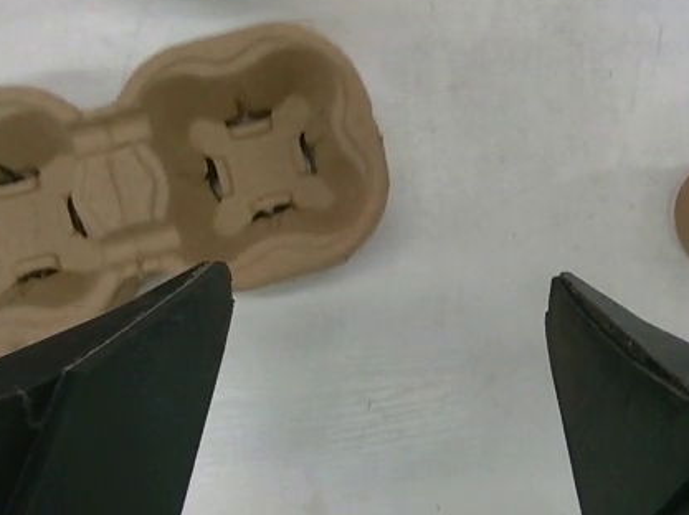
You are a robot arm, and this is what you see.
Operator: Coming at the brown pulp cup carrier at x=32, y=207 from the side opposite the gripper: is that from the right or left in the image?
Robot: Left
Operator: Moving sideways at a steady speed, the brown pulp cup carrier would exit the picture quickest by heading which way, right or left?
Robot: Left
